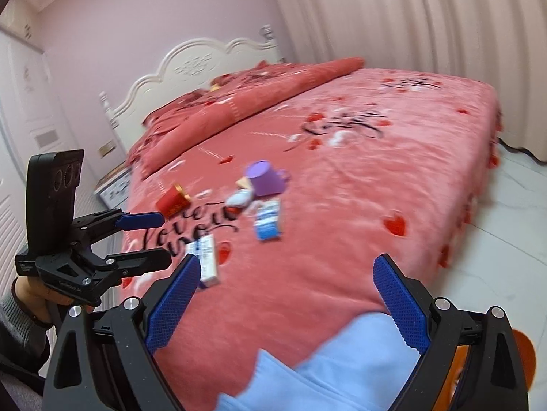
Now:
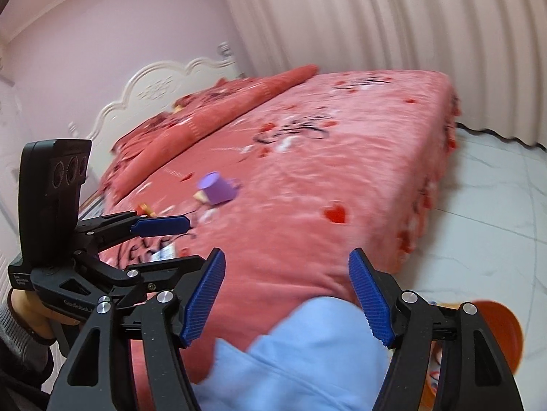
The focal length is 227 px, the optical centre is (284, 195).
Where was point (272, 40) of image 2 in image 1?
[317, 28]
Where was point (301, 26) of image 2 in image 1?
[348, 17]
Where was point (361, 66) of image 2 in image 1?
[408, 65]
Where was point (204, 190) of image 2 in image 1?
[250, 179]
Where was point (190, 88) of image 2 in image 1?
[229, 68]
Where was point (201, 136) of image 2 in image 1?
[241, 118]
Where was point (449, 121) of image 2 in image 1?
[493, 136]
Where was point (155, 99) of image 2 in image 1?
[193, 76]
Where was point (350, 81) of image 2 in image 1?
[399, 80]
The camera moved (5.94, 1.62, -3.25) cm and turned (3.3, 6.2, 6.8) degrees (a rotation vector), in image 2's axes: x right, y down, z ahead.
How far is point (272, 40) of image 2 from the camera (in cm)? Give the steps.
Same point in image 1: (317, 28)
Lens distortion: too large to triangulate
Estimated depth ≈ 190.7 cm
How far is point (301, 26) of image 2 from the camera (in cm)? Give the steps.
Same point in image 1: (348, 17)
Lens distortion: too large to triangulate
Estimated depth ≈ 161.9 cm
